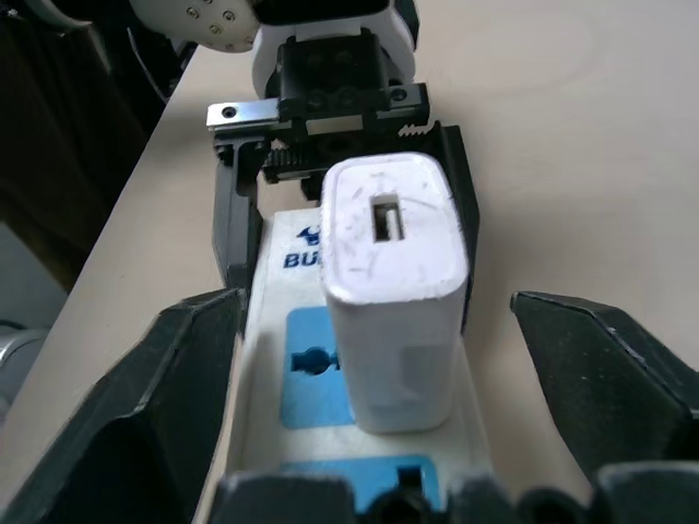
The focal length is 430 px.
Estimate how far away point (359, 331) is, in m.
0.075
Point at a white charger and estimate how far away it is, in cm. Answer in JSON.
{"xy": [394, 272], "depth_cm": 7.5}
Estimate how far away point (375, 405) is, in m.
0.081
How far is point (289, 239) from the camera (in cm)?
13.8
